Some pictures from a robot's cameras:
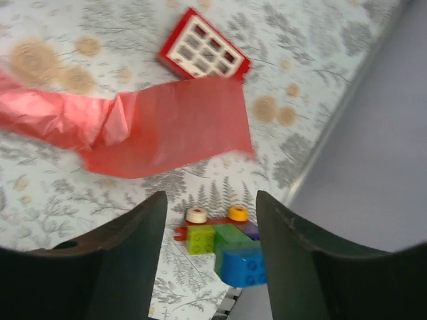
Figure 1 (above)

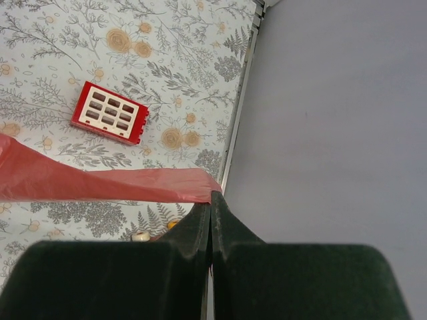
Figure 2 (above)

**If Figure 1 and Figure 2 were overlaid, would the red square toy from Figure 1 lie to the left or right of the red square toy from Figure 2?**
right

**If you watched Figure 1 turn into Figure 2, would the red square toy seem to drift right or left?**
left

